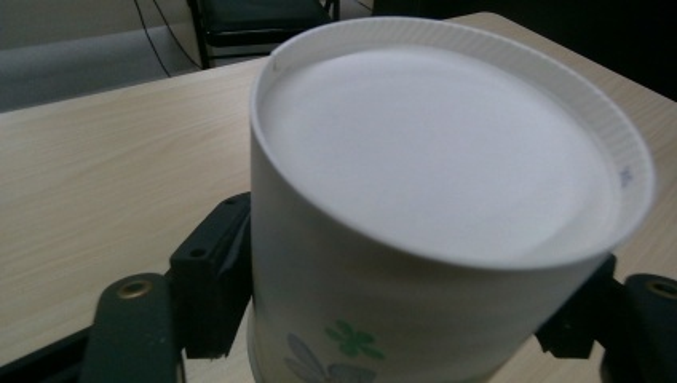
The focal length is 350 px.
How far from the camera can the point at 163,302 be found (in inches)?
2.41

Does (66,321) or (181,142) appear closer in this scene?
(66,321)

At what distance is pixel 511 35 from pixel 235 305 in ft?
1.96

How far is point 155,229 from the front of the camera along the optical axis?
244mm

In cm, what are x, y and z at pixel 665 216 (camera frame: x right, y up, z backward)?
(28.7, -2.2, -30.0)

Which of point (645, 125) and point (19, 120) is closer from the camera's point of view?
point (19, 120)

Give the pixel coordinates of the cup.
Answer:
(415, 182)

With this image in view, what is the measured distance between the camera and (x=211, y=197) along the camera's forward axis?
10.52 inches

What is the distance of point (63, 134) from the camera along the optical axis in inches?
11.63

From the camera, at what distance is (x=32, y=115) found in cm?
30.7

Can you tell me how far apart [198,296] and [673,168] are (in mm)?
462

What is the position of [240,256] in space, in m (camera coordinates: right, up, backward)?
(-0.021, -0.014, -0.077)

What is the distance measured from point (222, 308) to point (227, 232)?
0.02m

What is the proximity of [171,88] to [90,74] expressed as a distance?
1113 mm

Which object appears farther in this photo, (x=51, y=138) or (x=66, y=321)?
(x=51, y=138)

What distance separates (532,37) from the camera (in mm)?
528

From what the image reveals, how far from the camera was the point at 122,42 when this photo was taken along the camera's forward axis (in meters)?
1.18

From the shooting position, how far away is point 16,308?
200 millimetres
